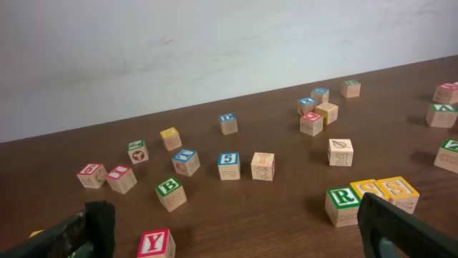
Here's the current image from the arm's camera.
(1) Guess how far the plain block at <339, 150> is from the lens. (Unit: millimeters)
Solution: 332
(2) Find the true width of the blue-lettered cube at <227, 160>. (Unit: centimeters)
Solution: 3.2
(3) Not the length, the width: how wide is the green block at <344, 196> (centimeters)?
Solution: 2.9
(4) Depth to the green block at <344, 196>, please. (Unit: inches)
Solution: 10.3
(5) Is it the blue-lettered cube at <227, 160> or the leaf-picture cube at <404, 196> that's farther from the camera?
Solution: blue-lettered cube
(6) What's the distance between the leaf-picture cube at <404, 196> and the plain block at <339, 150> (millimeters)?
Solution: 97
